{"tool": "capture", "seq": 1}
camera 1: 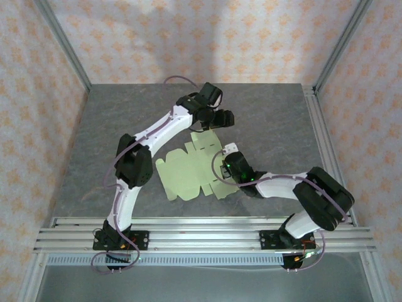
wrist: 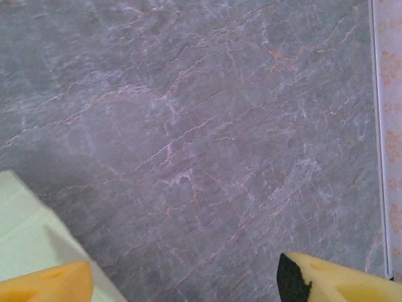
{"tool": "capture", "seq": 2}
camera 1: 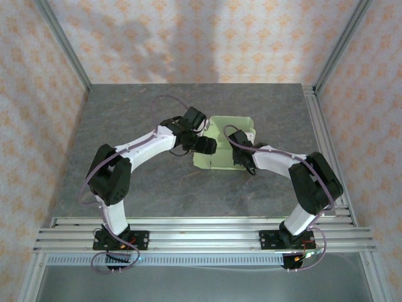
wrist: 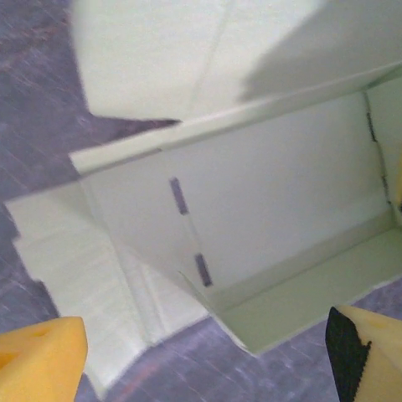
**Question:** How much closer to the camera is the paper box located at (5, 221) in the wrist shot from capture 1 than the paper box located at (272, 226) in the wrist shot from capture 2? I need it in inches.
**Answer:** 2.4

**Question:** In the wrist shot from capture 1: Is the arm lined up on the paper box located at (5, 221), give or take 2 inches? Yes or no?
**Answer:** No.

